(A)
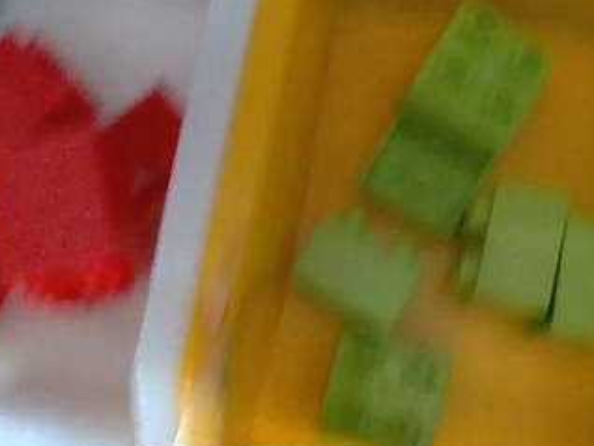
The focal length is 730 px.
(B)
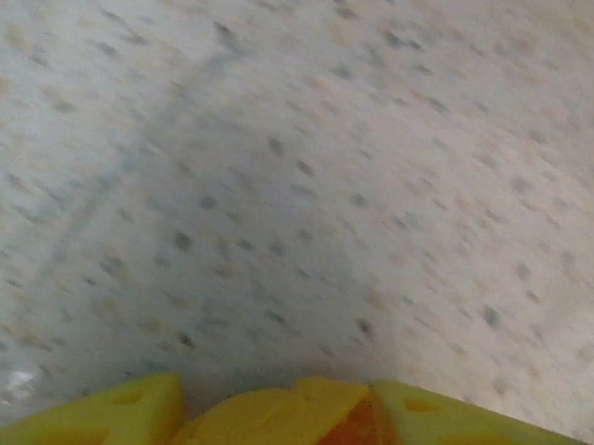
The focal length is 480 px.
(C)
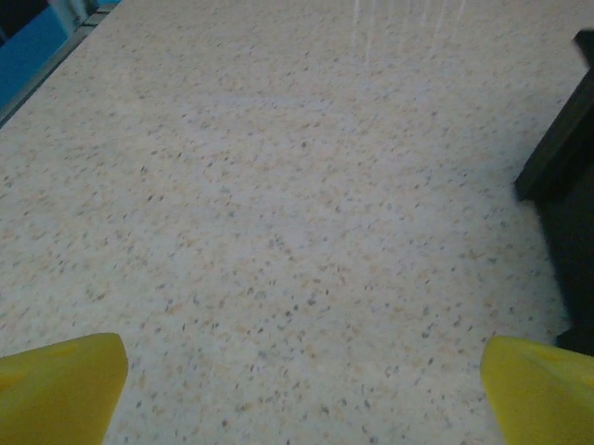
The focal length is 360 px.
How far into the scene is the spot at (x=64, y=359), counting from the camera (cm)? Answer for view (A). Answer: 23.2 cm.
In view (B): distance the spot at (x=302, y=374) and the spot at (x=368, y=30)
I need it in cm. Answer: 7.0 cm.
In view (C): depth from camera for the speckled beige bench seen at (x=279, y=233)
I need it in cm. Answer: 19.7 cm.
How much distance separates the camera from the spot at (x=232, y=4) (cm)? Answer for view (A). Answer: 16.9 cm.
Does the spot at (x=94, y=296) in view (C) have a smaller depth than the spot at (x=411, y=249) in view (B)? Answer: Nope.
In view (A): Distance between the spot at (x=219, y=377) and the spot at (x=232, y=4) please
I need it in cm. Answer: 8.5 cm.
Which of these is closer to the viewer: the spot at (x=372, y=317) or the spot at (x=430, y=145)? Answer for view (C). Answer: The spot at (x=372, y=317).
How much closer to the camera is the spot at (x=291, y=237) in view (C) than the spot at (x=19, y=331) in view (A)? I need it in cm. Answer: 3.9 cm.
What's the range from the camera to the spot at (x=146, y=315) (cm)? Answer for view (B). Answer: 9.2 cm.
